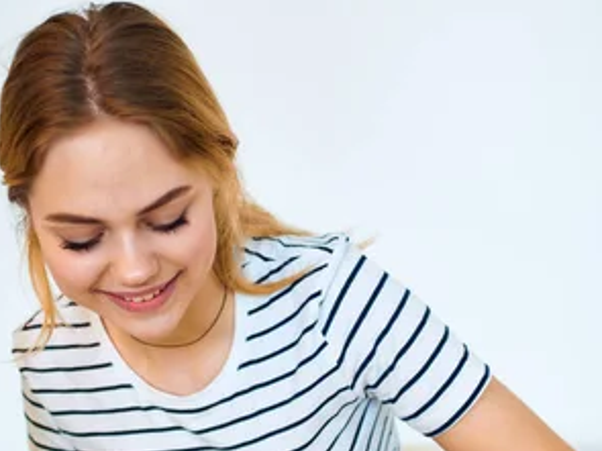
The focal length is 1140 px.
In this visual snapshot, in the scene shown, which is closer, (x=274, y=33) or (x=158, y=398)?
(x=158, y=398)

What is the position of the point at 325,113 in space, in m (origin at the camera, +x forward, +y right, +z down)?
(2.05, 0.04, -0.20)

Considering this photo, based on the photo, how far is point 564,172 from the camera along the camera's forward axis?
1978 millimetres

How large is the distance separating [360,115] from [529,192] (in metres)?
0.33

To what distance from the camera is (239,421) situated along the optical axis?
1.13m

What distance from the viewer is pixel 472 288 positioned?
6.57ft

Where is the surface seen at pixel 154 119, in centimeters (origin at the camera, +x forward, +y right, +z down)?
(98, -13, -9)

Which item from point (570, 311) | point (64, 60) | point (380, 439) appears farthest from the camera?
point (570, 311)

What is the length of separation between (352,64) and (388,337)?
1036mm

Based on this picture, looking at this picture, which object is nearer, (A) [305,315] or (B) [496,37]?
(A) [305,315]

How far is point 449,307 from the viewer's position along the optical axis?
2.01m

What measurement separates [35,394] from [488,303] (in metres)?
1.01

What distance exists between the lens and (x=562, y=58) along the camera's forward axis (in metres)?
1.98

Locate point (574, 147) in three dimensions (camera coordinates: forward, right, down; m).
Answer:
(1.98, 0.47, -0.13)

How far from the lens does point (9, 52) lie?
211cm

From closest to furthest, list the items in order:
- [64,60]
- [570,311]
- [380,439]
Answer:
1. [64,60]
2. [380,439]
3. [570,311]

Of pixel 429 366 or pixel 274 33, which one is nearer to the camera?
pixel 429 366

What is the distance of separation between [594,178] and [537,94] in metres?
0.18

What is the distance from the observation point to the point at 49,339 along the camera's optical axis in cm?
120

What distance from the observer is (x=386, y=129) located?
204cm

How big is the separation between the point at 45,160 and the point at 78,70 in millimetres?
83

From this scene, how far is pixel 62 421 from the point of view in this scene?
1176mm

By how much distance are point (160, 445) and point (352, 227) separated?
936 millimetres
